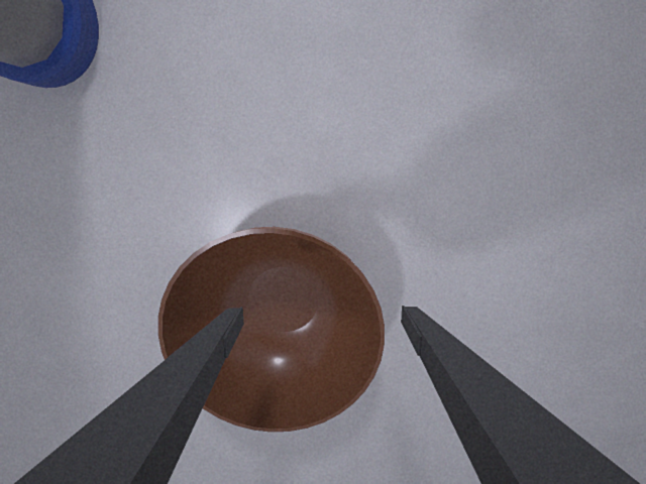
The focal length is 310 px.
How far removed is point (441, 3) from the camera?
0.220 meters

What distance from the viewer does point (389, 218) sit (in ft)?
0.846

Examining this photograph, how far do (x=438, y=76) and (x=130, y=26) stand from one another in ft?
0.745

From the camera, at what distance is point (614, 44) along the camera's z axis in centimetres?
22.6

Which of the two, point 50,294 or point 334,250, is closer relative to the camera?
point 334,250

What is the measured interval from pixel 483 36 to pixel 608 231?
0.188 metres

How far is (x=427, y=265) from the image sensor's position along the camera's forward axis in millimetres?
268

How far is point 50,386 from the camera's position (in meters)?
0.299

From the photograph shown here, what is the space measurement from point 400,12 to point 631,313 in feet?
1.051

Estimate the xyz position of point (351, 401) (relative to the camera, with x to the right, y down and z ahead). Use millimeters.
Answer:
(21, 115, 223)

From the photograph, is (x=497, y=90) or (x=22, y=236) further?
(x=22, y=236)

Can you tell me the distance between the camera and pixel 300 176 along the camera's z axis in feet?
0.821

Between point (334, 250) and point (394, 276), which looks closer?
point (334, 250)

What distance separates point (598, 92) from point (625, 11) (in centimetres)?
5.3

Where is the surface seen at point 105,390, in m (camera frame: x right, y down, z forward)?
(-0.209, 0.143, 0.300)

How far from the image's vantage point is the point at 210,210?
0.843ft

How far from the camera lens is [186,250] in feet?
0.871

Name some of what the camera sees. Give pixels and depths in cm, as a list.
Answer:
- bowl (287, 329): 27.9 cm
